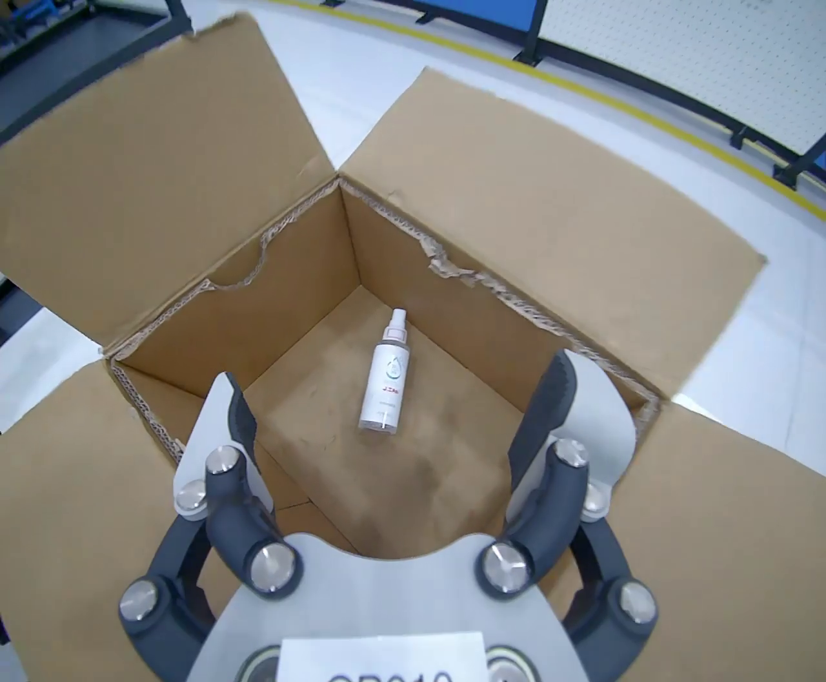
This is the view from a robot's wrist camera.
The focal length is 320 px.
the small bottle at (388, 370) long side - 5.1 inches
width of the small bottle at (388, 370) - 1.4 inches
the small bottle at (388, 370) depth (from camera) - 12.3 inches
